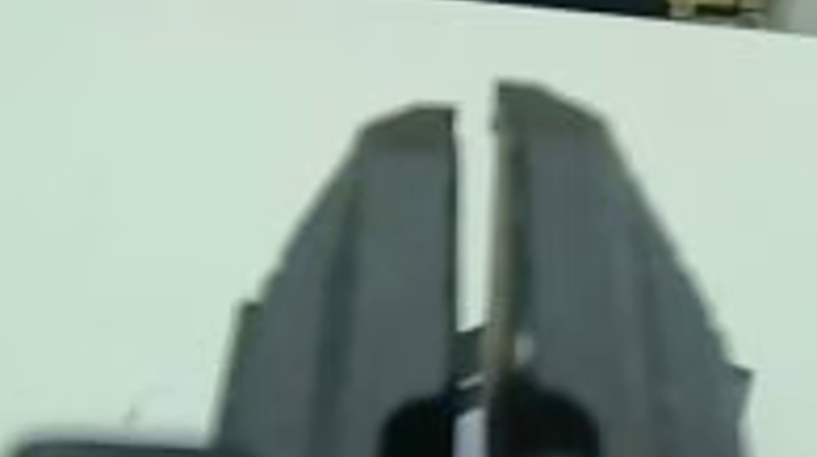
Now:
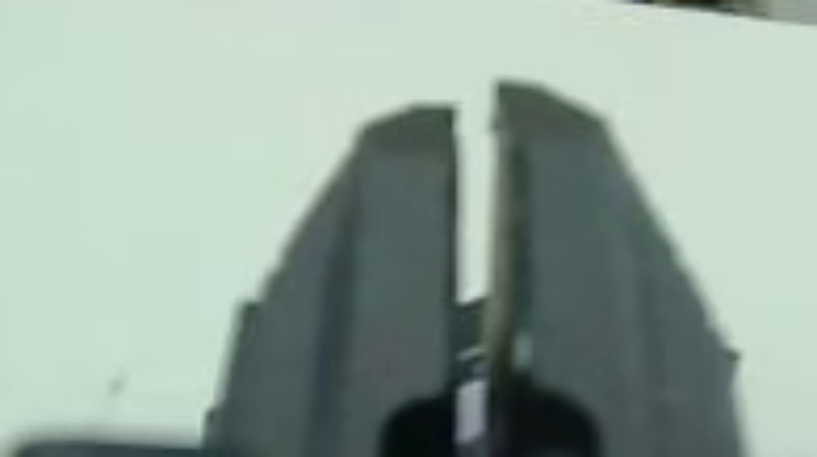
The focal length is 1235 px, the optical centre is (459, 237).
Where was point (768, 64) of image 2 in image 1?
[777, 73]
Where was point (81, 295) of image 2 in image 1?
[94, 322]
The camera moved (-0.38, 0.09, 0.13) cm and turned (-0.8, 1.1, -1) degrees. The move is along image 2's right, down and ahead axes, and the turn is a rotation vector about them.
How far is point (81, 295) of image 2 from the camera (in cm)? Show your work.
Same point in image 1: (94, 322)
Lens distortion: small
Without the rotation = (94, 322) rotated by (0.8, -1.1, 1) degrees = (67, 299)
Disparity in x = 67 - 81 = -14 px
Pixels from centre = 67 - 459 = -392 px
Depth = (focal length * move right - pixels from centre * move ahead) / disparity = (1235 * (-0.38) - (-392) * 0.13) / (-14) = (-469.3 - (-50.96)) / (-14) = -418.34 / (-14) = 29.9 cm
